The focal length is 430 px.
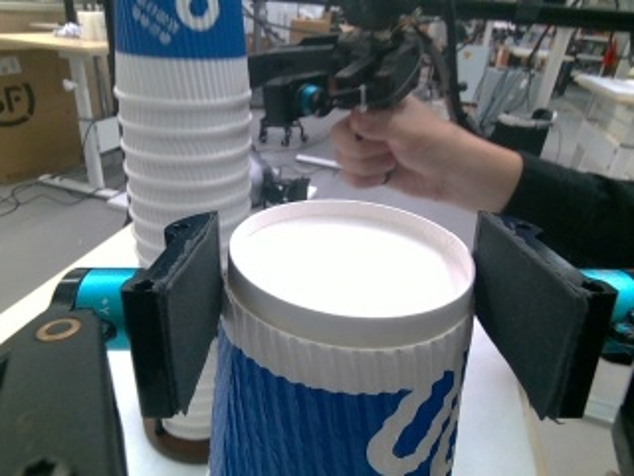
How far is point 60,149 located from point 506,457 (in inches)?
105.76

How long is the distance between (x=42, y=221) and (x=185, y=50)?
2084 mm

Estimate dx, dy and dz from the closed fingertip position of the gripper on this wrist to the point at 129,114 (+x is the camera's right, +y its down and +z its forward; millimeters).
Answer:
(-112, -77, 124)

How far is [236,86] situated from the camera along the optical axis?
0.800ft

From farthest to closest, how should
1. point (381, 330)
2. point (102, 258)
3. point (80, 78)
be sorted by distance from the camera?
point (80, 78) > point (102, 258) > point (381, 330)

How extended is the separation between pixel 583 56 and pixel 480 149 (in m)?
4.324

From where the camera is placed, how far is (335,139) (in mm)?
331

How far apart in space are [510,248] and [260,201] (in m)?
2.105

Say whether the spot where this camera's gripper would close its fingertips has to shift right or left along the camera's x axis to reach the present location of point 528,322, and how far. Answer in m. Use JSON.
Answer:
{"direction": "right", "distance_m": 0.033}

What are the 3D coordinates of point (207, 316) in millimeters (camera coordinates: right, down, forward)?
(-24, 17, 92)

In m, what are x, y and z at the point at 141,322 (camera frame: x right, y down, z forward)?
(-0.030, 0.014, 0.072)

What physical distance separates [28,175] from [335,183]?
1.725m

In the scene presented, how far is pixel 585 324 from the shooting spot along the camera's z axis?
0.230 feet

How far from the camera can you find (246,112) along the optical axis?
10.26 inches

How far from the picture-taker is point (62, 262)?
5.422ft

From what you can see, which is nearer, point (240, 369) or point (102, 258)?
point (240, 369)

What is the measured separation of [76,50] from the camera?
175.6 centimetres

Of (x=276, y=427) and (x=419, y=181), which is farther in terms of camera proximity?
(x=419, y=181)

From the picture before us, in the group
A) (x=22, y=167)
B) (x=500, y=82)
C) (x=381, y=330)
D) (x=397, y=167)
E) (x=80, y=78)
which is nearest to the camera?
(x=381, y=330)

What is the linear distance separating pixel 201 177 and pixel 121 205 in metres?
2.031

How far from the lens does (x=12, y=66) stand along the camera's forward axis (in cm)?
206.6

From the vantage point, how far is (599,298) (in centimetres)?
6.9

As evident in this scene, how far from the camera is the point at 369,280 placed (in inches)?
3.67

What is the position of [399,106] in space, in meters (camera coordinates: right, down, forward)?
(0.054, -0.086, 0.283)

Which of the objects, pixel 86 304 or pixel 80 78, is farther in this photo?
pixel 80 78

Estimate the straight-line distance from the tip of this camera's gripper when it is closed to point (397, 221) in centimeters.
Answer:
2.7

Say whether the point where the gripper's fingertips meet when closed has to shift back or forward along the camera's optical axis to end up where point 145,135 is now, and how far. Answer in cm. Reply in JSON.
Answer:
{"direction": "forward", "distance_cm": 12.4}
